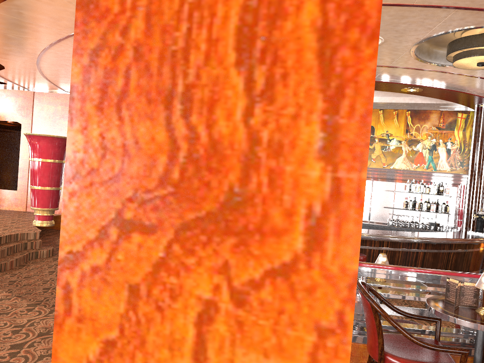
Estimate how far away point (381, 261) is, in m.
3.819
